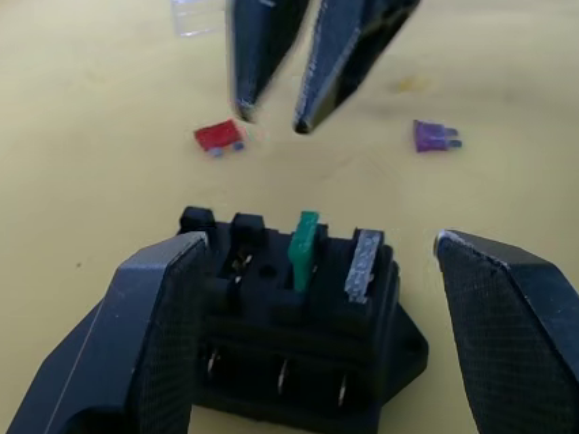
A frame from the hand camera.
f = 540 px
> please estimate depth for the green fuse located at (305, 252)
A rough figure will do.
Around 0.13 m.
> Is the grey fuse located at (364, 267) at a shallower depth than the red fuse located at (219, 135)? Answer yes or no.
Yes.
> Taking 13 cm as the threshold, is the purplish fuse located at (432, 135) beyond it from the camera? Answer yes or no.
Yes.
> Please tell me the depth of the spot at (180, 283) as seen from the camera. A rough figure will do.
Around 0.08 m.
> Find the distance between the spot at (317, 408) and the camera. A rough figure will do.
Around 0.13 m.
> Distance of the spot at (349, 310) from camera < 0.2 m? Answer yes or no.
Yes.
